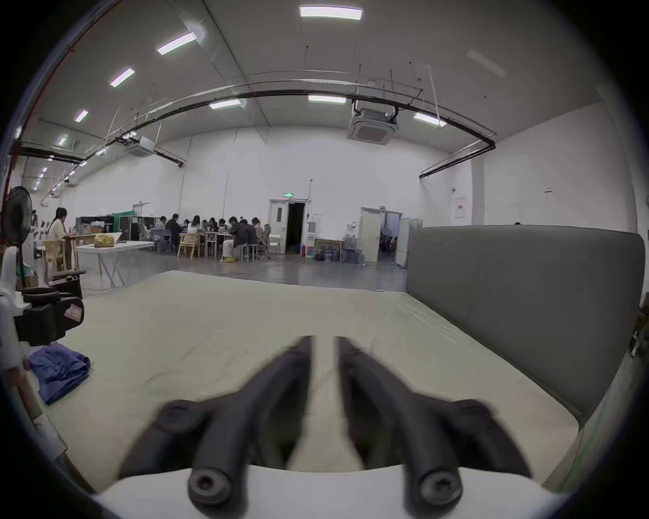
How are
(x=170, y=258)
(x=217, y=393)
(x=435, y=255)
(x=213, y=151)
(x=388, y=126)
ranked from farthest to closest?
(x=213, y=151)
(x=170, y=258)
(x=388, y=126)
(x=435, y=255)
(x=217, y=393)

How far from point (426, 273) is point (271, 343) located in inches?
40.57

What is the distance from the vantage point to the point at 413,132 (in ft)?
20.335

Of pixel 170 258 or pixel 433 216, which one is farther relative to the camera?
pixel 433 216

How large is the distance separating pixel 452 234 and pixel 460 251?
0.117 metres

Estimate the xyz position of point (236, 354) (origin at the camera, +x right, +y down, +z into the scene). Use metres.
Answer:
(-0.272, 0.293, 0.511)

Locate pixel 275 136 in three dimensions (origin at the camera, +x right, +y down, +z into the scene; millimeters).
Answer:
(-2024, -5140, 6760)

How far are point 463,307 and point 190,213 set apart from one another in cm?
931.0

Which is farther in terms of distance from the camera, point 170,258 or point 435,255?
point 170,258

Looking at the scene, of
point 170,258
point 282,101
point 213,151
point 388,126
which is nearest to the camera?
point 388,126

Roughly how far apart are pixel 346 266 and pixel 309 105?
584.5cm

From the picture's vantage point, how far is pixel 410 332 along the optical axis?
751mm

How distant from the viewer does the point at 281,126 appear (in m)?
6.702

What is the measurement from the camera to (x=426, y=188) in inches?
286.50

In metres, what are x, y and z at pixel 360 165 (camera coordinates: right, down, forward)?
(1.454, -3.801, 7.094)

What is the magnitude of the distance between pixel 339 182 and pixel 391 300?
268.39 inches

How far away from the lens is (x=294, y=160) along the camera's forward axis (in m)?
6.969

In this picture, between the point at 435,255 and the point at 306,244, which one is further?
the point at 306,244

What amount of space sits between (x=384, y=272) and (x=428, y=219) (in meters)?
3.783

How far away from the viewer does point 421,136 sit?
629.7 centimetres

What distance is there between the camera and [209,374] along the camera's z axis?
0.390 metres

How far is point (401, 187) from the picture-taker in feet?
23.821

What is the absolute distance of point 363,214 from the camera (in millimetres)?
7382
